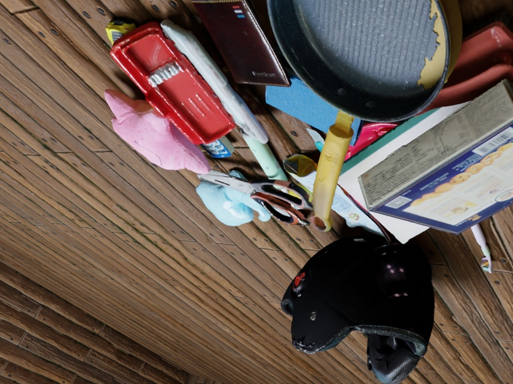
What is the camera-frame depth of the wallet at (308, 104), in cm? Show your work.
Edge pixels: (266, 86), (358, 134)
Physical size across the line of sight ≈ 12.8 cm
Size in pixels = √((358 − 266)² + (134 − 86)²) = 104 px
Focal length ≈ 600 px
Distance from the camera = focal length × physical size / size in pixels = 600 × 12.8 / 104 = 73.8 cm
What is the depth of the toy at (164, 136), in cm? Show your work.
Edge pixels: (104, 91), (202, 174)
Physical size across the line of sight ≈ 20.0 cm
Size in pixels = √((202 − 104)² + (174 − 91)²) = 128 px
Distance from the camera = focal length × physical size / size in pixels = 600 × 20.0 / 128 = 93.8 cm
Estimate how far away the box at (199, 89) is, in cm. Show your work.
Edge pixels: (164, 20), (264, 143)
Physical size across the line of sight ≈ 20.9 cm
Size in pixels = √((264 − 164)² + (143 − 20)²) = 159 px
Distance from the camera = focal length × physical size / size in pixels = 600 × 20.9 / 159 = 78.9 cm
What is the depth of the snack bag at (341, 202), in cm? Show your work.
Edge pixels: (294, 153), (380, 235)
Physical size across the line of sight ≈ 18.4 cm
Size in pixels = √((380 − 294)² + (235 − 153)²) = 119 px
Distance from the camera = focal length × physical size / size in pixels = 600 × 18.4 / 119 = 92.8 cm
